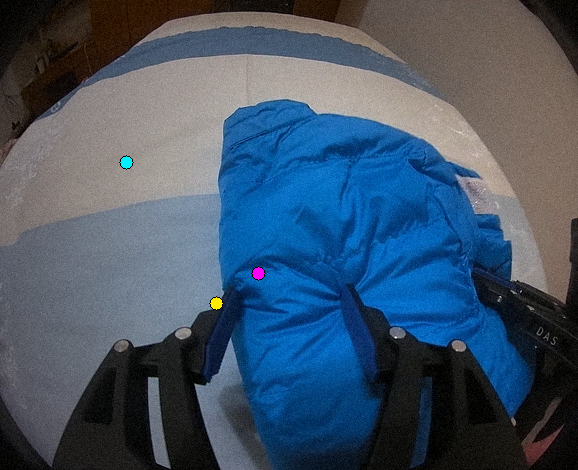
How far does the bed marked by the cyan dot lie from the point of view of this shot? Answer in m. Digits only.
0.18

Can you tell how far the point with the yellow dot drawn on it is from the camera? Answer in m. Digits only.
0.14

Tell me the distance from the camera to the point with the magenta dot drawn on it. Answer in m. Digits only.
0.11

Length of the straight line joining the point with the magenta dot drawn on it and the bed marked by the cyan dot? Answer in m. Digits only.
0.19

